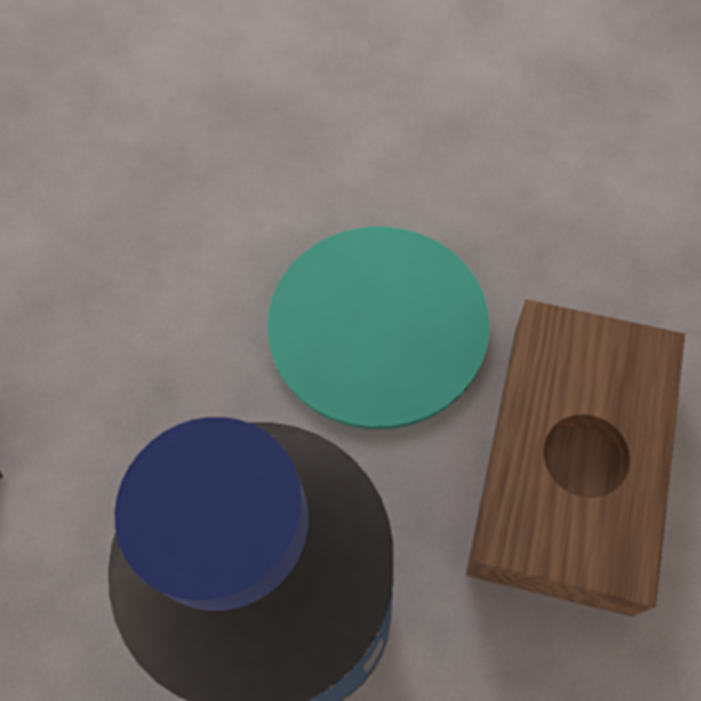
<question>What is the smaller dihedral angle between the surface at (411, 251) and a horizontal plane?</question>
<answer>~0 deg.</answer>
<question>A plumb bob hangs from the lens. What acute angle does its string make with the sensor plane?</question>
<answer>~66 deg.</answer>
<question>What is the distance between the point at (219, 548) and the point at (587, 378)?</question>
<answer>~7.1 inches.</answer>
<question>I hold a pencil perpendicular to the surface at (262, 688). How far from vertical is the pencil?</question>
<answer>~61 deg.</answer>
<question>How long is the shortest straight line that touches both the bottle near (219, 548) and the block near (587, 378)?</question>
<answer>~1.1 inches.</answer>
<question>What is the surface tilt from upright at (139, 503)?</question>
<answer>~90 deg.</answer>
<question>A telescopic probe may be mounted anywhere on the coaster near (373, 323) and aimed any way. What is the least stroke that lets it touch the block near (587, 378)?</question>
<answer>~0.4 inches.</answer>
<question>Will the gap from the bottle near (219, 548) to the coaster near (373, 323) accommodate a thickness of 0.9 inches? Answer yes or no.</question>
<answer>Yes.</answer>
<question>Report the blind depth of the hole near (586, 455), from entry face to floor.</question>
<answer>~0.5 inches.</answer>
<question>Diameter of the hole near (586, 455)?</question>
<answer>~1.1 inches.</answer>
